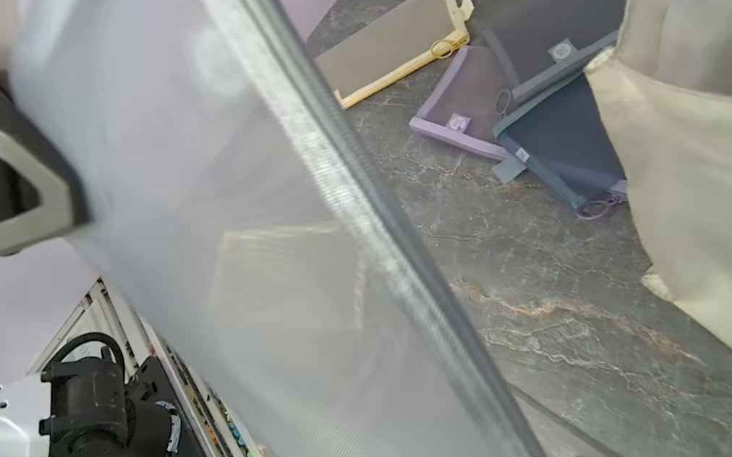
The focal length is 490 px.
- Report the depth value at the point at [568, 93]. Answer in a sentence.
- In camera coordinates, the point at [568, 93] has a depth of 18.5 inches.
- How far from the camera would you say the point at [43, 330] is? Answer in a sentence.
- The image puts the point at [43, 330] at a depth of 27.9 inches.
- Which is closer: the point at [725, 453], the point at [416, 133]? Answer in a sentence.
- Between the point at [416, 133] and the point at [725, 453], the nearer to the camera turns out to be the point at [725, 453].
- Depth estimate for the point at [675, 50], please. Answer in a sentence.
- The point at [675, 50] lies at roughly 9.8 inches from the camera.
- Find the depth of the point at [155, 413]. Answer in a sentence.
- From where the picture was taken, the point at [155, 413] is about 19.7 inches away.
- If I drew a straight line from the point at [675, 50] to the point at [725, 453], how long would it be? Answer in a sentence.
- The direct distance between the point at [675, 50] and the point at [725, 453] works out to 9.1 inches.
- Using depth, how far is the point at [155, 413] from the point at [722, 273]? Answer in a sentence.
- The point at [155, 413] and the point at [722, 273] are 19.6 inches apart.
